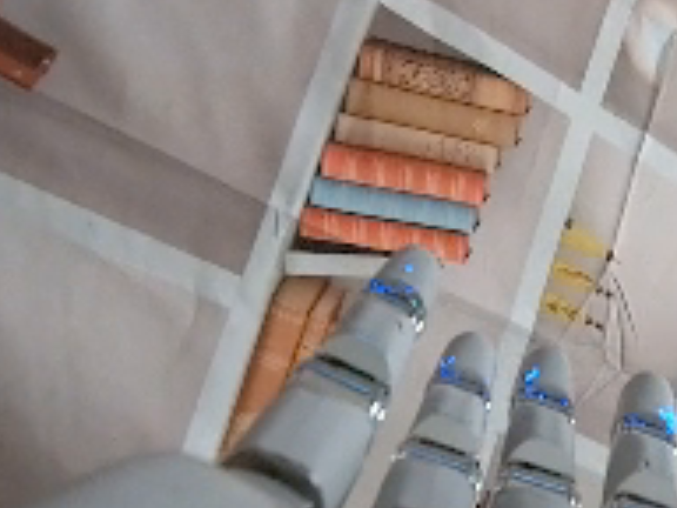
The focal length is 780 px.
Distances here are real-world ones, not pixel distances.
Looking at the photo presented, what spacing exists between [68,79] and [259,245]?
0.395ft

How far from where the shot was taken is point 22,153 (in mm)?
492

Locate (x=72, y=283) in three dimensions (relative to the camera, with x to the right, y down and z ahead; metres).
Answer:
(-0.132, 0.020, 0.485)

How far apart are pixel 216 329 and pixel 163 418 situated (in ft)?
0.17

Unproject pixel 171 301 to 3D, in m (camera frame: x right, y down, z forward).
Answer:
(-0.086, 0.028, 0.489)

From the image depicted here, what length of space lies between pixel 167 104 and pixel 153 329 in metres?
0.12

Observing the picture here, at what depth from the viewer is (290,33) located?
20.39 inches

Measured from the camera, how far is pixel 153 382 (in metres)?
0.48

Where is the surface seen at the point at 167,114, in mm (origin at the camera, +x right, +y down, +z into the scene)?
(-85, -67, 503)

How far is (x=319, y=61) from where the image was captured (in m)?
0.52

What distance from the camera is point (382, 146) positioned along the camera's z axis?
0.52 meters

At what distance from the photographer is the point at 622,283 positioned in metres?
0.52

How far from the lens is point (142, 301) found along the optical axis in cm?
48.8

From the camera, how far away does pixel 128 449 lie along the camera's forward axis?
476 mm

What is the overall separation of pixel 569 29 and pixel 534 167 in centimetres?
9.2

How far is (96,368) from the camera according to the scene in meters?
0.48

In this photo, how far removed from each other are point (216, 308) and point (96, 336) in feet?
0.20
